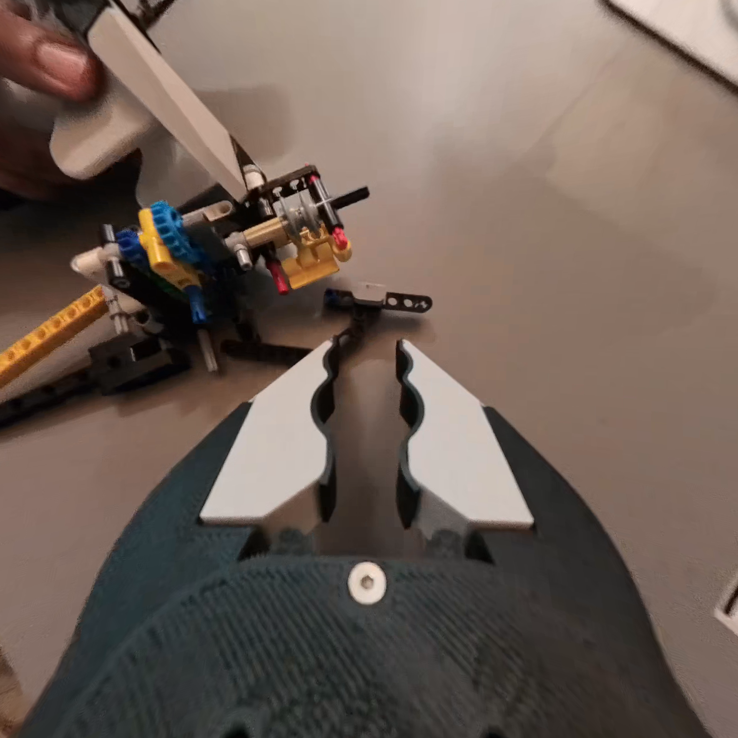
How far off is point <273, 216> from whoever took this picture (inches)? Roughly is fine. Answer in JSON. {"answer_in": 5}
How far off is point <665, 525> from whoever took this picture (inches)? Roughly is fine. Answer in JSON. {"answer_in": 6}
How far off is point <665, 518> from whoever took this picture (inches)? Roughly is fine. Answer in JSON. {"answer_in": 6}
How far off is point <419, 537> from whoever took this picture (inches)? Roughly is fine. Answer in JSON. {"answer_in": 6}
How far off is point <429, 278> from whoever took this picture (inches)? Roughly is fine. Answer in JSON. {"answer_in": 7}
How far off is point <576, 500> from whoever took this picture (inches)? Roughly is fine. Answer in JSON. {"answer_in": 3}
